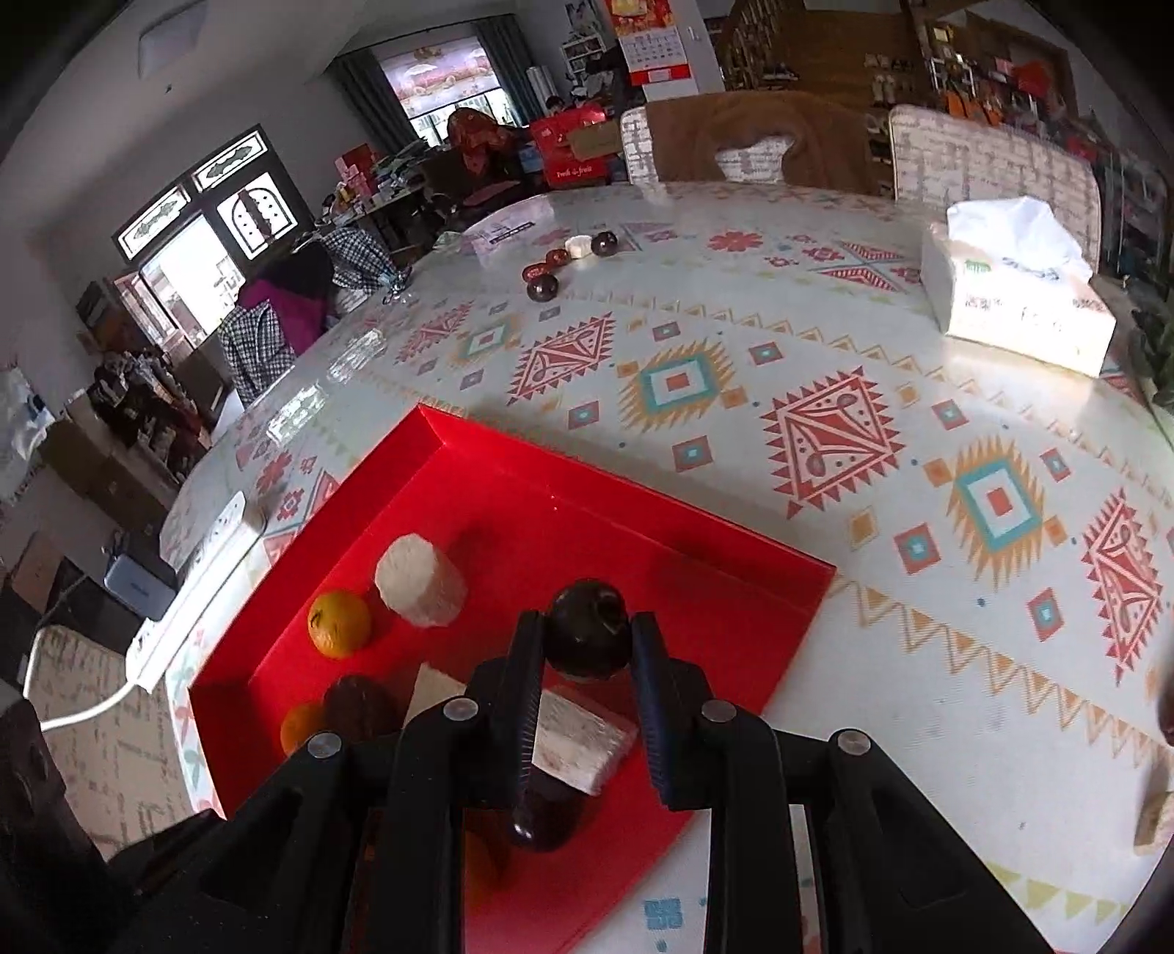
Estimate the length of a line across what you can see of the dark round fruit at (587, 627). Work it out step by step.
True size ~ 2.7 cm
Edges: (587, 579), (587, 678)
Size in pixels = 678 - 579 = 99 px
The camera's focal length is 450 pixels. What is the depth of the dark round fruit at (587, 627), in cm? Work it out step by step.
Depth = focal length * true size / size in pixels = 450 * 2.7 / 99 = 12.3 cm
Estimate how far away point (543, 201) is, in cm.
66.0
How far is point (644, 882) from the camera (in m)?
0.109
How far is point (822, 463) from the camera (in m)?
0.184
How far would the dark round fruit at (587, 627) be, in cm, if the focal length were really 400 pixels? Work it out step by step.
Depth = focal length * true size / size in pixels = 400 * 2.7 / 99 = 10.9 cm
